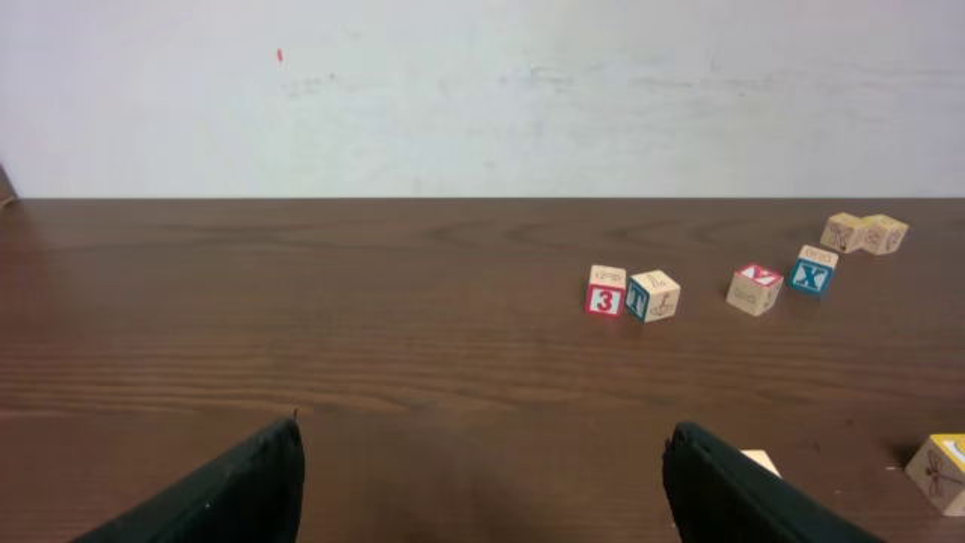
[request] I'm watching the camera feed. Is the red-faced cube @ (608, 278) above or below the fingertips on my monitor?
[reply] above
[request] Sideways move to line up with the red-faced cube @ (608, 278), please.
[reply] right: 10.0 cm
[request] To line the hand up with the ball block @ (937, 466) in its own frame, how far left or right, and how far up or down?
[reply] right: 24.6 cm / down: 14.0 cm
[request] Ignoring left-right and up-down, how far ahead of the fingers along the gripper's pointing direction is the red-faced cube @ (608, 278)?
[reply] about 29.3 cm
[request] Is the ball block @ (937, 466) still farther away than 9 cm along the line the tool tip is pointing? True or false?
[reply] true
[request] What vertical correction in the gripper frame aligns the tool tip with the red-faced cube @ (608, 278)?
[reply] down: 11.1 cm
